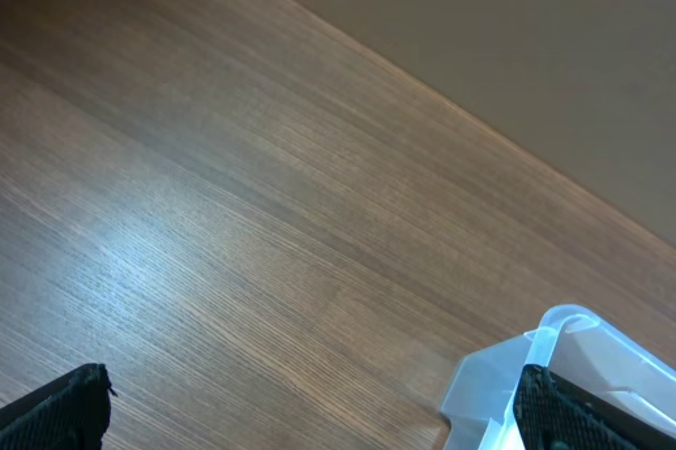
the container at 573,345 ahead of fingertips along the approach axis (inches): 6.7
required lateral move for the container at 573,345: right
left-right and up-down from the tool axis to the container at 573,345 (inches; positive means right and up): (7.4, -5.3)
